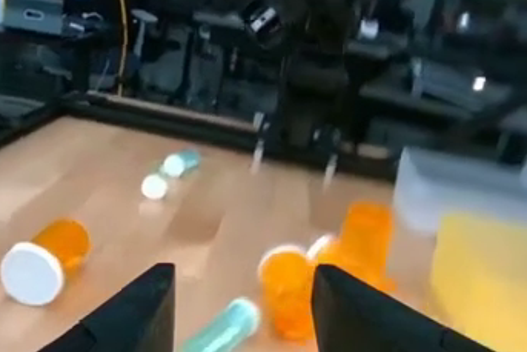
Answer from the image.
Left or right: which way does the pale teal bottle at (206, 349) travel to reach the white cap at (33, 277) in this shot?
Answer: left
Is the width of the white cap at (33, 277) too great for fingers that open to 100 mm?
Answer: No.
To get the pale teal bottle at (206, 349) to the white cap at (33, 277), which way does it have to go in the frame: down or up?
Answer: up
